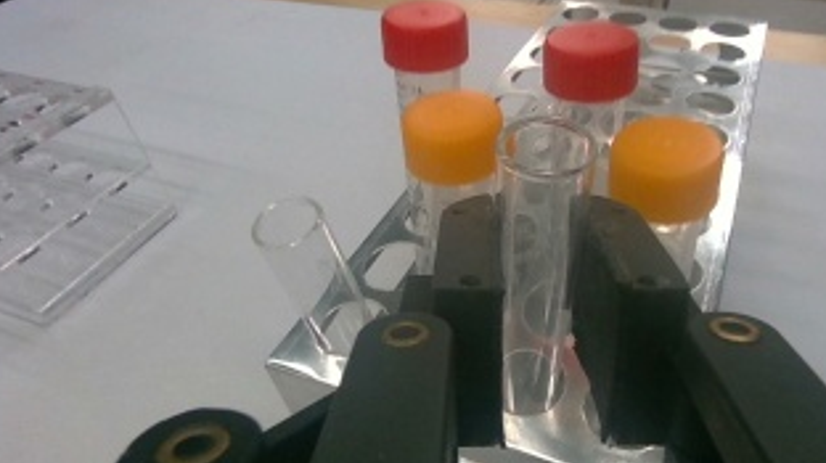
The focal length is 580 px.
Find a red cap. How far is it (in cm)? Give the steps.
Location: (422, 22)
Endpoints: (382, 35), (467, 35)
Size in the image = 467 - 382 = 85 px
Real size ≈ 2.0 cm
Distance = focal length · real size / size in the image = 580 · 2.0 / 85 = 13.6 cm
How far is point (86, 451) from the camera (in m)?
0.204
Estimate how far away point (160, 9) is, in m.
0.505
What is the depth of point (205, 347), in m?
0.236
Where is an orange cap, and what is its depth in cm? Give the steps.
Location: (668, 152)
Endpoints: (610, 169), (721, 169)
Size in the image = 721 - 610 = 111 px
Real size ≈ 2.0 cm
Distance = focal length · real size / size in the image = 580 · 2.0 / 111 = 10.5 cm
